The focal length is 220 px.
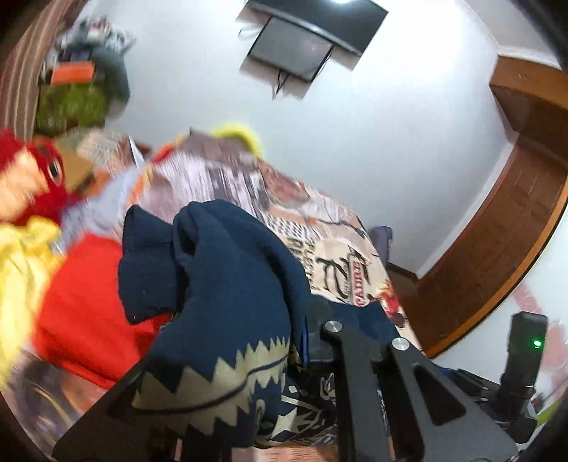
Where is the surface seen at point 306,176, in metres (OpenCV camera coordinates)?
(0.142, -0.347, 1.383)

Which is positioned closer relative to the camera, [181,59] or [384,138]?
[181,59]

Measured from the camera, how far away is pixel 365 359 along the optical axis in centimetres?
6.0

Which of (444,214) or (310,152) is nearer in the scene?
(310,152)

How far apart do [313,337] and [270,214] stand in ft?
1.64

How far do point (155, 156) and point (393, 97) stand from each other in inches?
53.24

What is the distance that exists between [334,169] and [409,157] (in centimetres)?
57.3

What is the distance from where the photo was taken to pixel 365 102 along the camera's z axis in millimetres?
1095

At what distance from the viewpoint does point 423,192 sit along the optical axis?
1.45 metres

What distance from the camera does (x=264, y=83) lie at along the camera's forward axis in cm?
103.9

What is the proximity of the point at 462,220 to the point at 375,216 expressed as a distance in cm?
106.7

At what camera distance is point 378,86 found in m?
1.03

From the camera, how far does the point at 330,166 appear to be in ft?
4.42

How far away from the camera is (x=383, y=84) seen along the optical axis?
1014 millimetres

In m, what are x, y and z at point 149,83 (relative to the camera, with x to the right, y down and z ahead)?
(-0.856, -0.925, 0.945)

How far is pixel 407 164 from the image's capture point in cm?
132.5

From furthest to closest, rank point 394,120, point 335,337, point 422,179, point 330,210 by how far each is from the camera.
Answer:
point 422,179 > point 394,120 > point 330,210 > point 335,337

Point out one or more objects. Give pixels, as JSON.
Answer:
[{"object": "red plush toy", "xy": [32, 178]}, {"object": "red garment", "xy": [89, 302]}]
